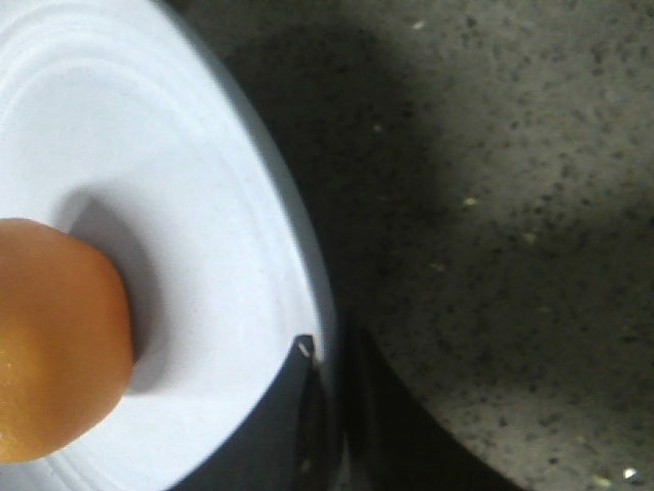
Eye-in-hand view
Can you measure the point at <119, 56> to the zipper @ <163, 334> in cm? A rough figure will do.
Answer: Not in view.
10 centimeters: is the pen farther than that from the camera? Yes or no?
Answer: Not in frame.
Which is closer to the camera if you compare the orange and the point at <99, 172>?
Answer: The orange.
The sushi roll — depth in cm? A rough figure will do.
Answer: Can't see any sushi roll.
